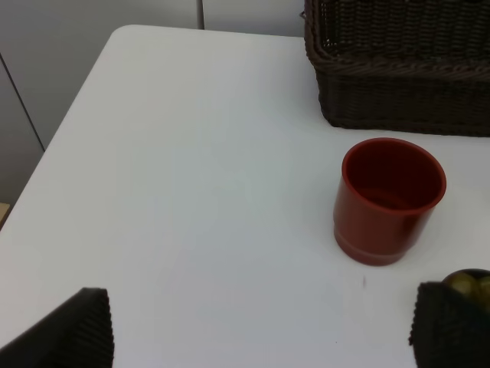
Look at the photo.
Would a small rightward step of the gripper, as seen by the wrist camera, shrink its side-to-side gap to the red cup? yes
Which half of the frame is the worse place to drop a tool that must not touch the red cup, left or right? right
